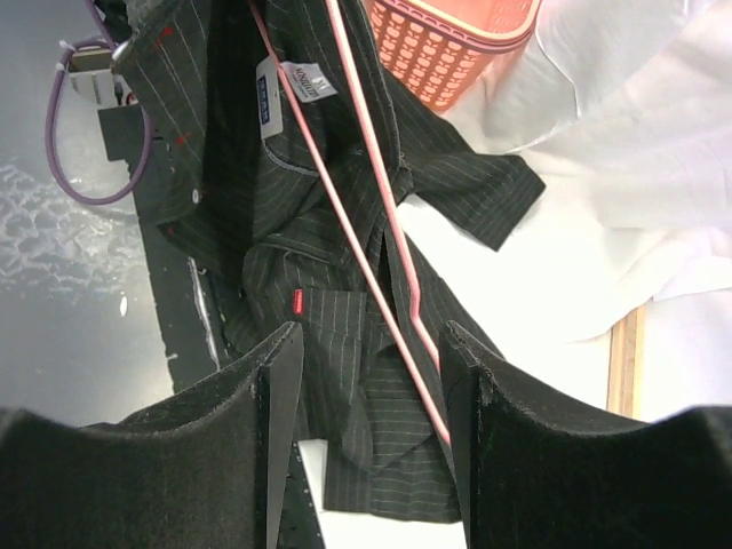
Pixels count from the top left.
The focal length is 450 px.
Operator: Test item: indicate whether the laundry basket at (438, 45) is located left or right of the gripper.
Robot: To line up with the laundry basket at (438, 45), the gripper must shift right.
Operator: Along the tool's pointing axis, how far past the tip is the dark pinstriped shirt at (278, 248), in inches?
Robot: Only counting the approach direction, the dark pinstriped shirt at (278, 248) is forward of the fingertip plane by 8.8 inches.
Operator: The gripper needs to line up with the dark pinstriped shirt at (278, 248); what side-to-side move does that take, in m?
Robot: The arm's lateral step to align the jaws with the dark pinstriped shirt at (278, 248) is 0.093 metres to the left.
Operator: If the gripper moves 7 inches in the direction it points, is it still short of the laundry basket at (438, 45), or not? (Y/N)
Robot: Y
